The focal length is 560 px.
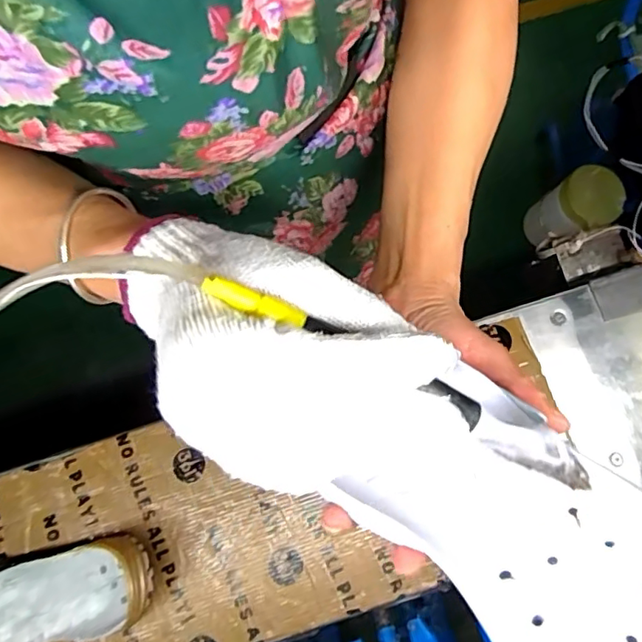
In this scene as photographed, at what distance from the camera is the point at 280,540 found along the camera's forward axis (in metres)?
0.580

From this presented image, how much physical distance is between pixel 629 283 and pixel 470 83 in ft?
1.205

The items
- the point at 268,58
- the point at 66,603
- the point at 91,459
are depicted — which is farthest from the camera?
the point at 91,459

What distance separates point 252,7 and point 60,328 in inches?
54.60

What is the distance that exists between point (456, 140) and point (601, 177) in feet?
1.275

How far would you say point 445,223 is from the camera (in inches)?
13.02

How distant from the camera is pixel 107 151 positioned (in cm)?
23.5

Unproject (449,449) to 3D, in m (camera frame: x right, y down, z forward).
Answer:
(0.060, 0.058, 0.257)

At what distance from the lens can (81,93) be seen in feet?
0.648

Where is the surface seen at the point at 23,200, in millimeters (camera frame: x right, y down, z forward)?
(-150, -63, 300)

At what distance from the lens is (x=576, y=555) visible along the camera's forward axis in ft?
0.707

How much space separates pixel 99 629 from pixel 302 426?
0.464m

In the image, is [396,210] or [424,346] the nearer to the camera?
[424,346]

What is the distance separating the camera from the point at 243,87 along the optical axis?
0.215 meters

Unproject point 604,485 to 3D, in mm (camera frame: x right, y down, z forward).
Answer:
(113, 65, 216)

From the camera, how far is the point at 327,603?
56.1 centimetres

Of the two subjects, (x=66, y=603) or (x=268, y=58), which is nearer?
(x=268, y=58)

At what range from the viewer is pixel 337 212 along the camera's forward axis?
1.360 feet

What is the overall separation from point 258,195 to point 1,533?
477 mm

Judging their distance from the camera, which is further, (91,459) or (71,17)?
(91,459)

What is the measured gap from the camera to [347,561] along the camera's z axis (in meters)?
0.568

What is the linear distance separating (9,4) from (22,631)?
57.3cm

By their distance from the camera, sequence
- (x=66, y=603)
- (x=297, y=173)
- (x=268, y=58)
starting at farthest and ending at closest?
(x=66, y=603)
(x=297, y=173)
(x=268, y=58)
